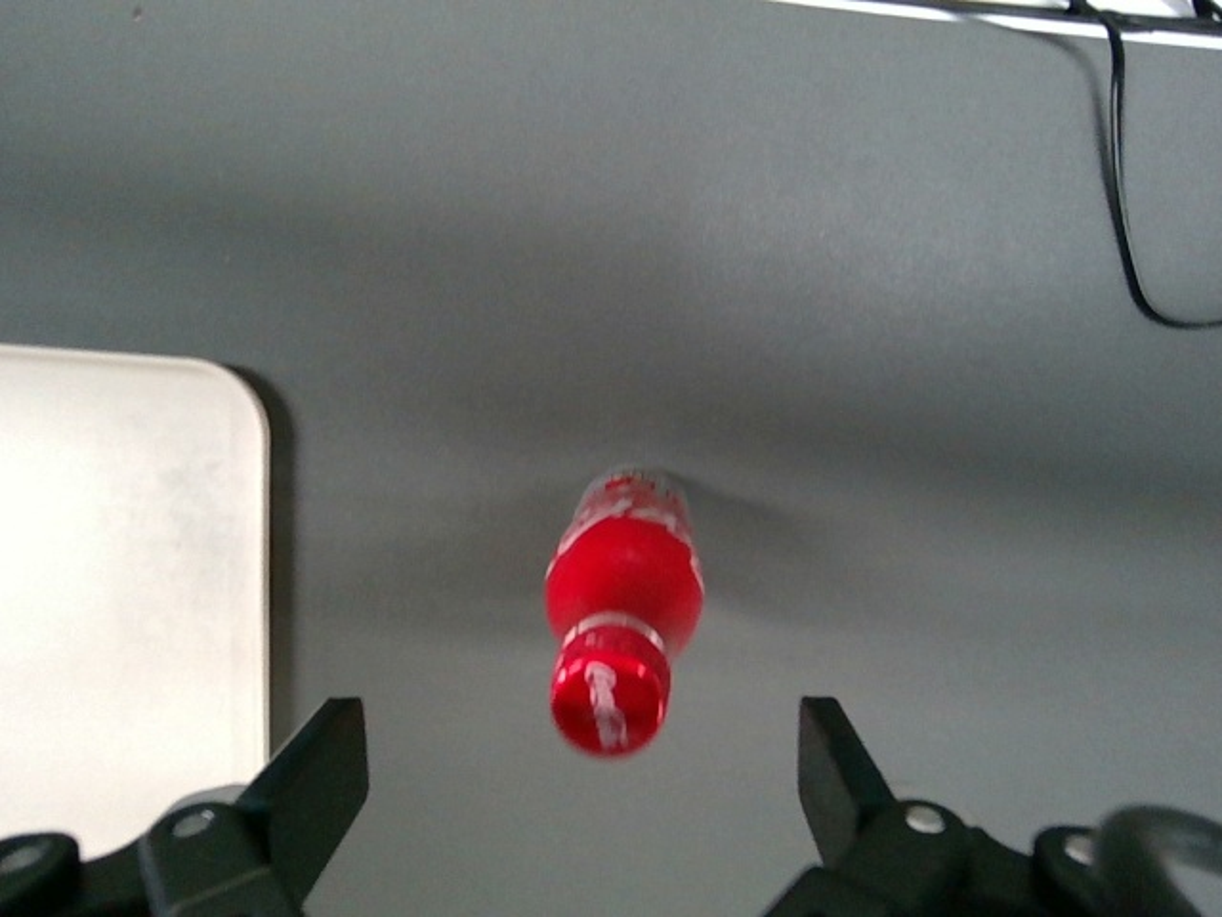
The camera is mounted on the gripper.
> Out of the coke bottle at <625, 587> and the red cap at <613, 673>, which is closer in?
The red cap.
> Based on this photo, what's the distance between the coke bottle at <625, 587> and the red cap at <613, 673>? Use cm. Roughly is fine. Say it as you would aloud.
Four centimetres.
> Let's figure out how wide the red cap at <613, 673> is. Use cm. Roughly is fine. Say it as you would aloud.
Three centimetres.
